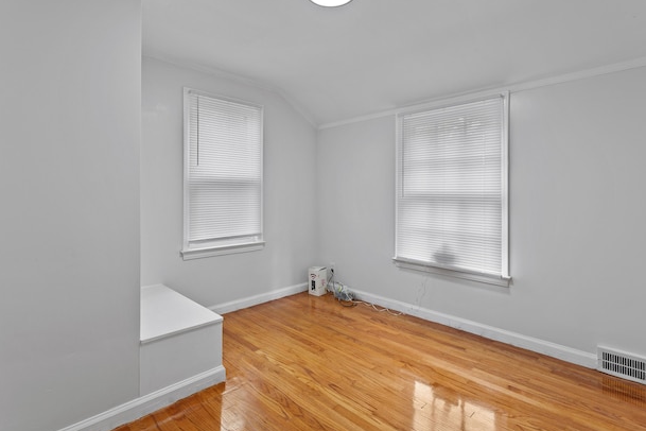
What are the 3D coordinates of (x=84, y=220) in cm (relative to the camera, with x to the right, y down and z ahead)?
(-127, 2, 174)

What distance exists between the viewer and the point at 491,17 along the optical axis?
2319 mm

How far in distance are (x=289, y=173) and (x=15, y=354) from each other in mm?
3114

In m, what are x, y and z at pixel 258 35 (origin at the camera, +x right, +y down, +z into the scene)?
(-0.54, -1.49, 2.74)

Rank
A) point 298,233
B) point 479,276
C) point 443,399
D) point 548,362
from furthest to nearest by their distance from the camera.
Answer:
point 298,233 → point 479,276 → point 548,362 → point 443,399

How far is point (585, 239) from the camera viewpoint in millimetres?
2598

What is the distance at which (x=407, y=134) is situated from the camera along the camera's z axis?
3.64 meters

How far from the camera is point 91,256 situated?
1773 mm

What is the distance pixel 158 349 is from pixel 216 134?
2240 millimetres

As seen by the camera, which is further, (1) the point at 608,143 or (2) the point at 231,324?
(2) the point at 231,324

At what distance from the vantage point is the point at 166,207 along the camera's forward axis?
319 cm

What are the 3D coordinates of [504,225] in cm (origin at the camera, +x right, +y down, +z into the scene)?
(161, 9, 298)

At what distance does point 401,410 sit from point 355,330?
1.20 m

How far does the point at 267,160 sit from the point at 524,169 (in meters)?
2.67

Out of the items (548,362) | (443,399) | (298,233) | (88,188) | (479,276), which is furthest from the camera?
(298,233)

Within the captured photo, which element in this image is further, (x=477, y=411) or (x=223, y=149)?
(x=223, y=149)

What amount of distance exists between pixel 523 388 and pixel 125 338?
2563 millimetres

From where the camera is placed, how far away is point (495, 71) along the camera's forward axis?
2.82 m

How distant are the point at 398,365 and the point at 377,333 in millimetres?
597

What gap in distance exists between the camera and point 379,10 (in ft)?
7.64

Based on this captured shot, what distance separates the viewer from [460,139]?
3239 mm

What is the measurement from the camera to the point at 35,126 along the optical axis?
1.60 metres
